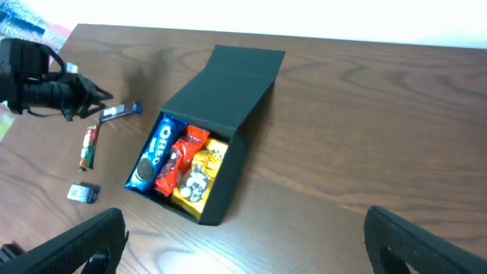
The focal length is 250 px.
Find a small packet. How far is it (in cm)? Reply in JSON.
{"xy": [82, 192], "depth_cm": 61.4}
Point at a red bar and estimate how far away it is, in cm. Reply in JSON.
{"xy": [90, 146], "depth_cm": 68.4}
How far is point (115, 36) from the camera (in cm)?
86.5
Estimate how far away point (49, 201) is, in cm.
67.8
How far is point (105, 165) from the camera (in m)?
0.655
